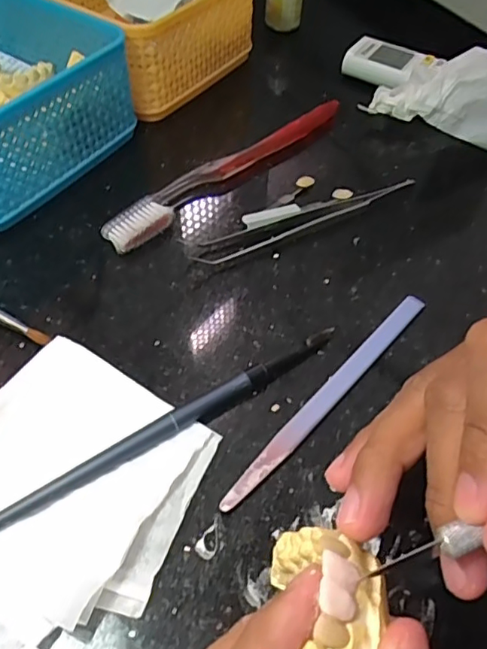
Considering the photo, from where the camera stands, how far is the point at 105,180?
12.75 inches

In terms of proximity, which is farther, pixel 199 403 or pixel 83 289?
pixel 83 289

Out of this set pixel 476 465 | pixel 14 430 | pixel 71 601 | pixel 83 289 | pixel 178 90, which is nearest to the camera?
pixel 476 465

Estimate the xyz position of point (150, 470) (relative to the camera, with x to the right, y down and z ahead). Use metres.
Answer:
(-0.036, 0.056, 0.218)

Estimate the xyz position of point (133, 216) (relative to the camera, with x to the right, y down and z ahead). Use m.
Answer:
(-0.058, -0.058, 0.292)

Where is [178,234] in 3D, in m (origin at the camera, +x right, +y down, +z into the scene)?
(-0.035, -0.050, 0.300)

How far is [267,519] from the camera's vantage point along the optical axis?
214mm

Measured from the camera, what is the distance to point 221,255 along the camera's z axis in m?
0.293

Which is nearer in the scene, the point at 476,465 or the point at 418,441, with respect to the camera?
the point at 476,465

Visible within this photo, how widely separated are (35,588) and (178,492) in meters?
0.055

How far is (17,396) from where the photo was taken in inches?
9.05

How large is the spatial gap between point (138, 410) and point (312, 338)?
83 millimetres

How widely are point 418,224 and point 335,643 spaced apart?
232 mm

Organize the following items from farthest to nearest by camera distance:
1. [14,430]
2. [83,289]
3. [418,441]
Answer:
1. [83,289]
2. [14,430]
3. [418,441]

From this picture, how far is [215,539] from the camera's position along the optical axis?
0.209 meters

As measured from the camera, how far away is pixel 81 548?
0.199m

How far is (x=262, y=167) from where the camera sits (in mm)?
335

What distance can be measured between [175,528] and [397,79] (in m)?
0.365

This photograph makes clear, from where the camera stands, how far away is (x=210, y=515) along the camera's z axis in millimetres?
213

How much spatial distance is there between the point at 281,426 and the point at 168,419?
0.047 metres

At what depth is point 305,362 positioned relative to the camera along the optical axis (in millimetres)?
255

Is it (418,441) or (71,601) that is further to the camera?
(71,601)

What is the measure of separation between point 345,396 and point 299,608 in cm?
11.8
